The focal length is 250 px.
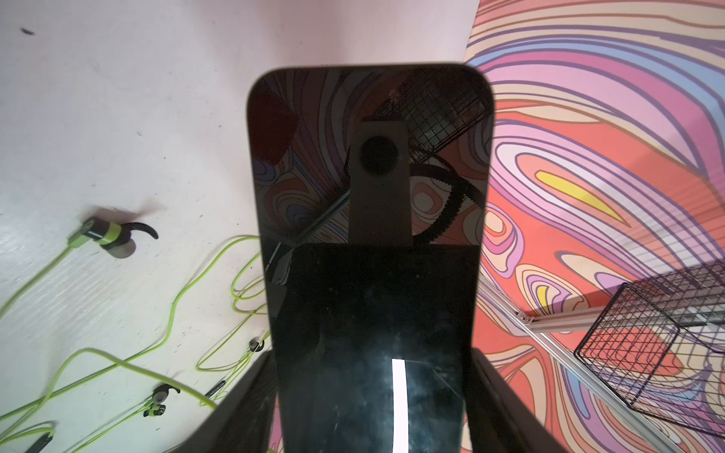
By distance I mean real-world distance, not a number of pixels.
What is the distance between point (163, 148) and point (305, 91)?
12.2 centimetres

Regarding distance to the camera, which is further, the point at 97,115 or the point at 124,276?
the point at 124,276

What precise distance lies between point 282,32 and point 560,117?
0.386 m

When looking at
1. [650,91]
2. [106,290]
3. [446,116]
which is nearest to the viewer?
[446,116]

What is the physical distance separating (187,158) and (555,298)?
78.1 centimetres

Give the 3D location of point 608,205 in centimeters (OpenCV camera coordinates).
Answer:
(38.0, -2.4, 39.2)

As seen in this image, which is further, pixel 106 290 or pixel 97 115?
pixel 106 290

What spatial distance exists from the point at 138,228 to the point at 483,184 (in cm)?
18.9

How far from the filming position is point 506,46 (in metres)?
0.342

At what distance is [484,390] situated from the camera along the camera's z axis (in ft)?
0.238

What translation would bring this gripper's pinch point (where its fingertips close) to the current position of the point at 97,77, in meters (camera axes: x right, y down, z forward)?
(-0.113, -0.108, 0.012)

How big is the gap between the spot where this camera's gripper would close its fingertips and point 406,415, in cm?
2.8

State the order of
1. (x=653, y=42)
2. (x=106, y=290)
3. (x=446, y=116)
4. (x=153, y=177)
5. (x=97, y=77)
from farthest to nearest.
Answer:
(x=653, y=42)
(x=106, y=290)
(x=153, y=177)
(x=97, y=77)
(x=446, y=116)

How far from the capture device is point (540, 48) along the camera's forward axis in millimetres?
318

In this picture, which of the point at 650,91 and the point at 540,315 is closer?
the point at 650,91

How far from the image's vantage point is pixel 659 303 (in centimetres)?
40.4

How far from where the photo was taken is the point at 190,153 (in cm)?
15.6

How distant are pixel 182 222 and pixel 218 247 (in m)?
0.047

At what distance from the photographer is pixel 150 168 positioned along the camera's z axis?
144 mm

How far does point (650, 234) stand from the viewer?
37.6 centimetres

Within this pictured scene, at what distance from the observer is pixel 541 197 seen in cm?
46.4

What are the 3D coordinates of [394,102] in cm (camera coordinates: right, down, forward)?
(0.8, -3.1, 7.0)

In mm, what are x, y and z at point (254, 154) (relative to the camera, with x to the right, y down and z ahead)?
(-32, -19, 73)

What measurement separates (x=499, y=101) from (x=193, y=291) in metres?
0.474

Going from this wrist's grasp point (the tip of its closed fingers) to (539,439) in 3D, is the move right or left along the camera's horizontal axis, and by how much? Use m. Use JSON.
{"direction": "right", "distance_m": 0.040}

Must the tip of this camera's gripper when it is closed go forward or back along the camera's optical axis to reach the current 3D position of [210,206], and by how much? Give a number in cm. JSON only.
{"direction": "forward", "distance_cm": 9.5}

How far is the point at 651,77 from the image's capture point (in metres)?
0.269
